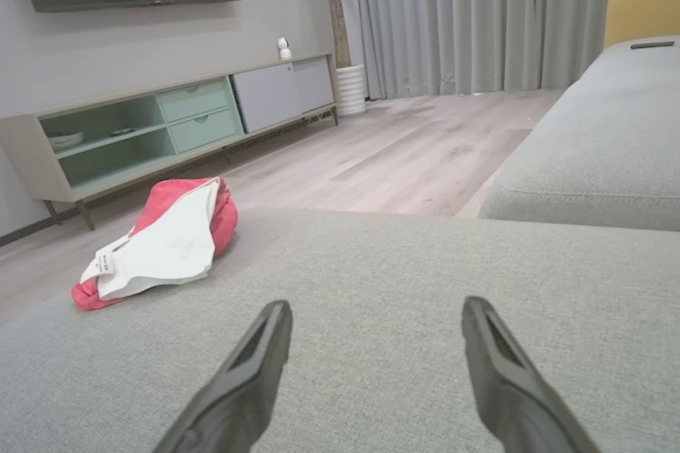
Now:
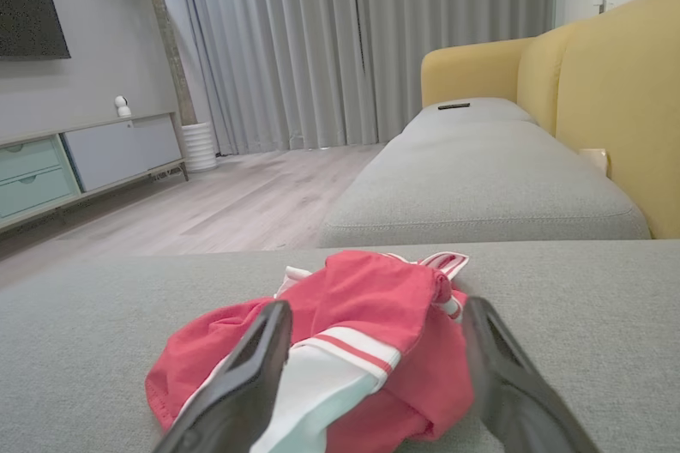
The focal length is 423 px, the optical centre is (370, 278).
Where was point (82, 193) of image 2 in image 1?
[245, 134]
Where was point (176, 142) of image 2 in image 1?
[330, 85]
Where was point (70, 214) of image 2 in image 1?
[234, 154]
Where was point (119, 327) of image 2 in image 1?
[288, 298]
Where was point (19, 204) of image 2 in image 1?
[193, 142]
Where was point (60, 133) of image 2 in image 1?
[229, 75]
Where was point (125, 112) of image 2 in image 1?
[286, 54]
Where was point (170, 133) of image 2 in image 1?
[325, 76]
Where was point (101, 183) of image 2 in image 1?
[261, 124]
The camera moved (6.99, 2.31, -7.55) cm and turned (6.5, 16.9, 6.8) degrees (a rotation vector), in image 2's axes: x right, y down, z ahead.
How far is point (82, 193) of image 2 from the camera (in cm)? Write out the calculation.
Same point in image 1: (245, 134)
Lens distortion: small
Without the rotation = (245, 134) rotated by (-6.5, -16.9, -6.8) degrees = (82, 194)
Disparity in y = 194 - 193 = 1 px, too small to triangulate
Estimated depth ≈ 227.8 cm
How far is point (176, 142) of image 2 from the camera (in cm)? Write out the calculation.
Same point in image 1: (330, 85)
Lens distortion: small
Without the rotation = (330, 85) rotated by (-6.5, -16.9, -6.8) degrees = (180, 141)
Disparity in x = 180 - 176 = 4 px, too small to triangulate
Estimated depth ≈ 305.2 cm
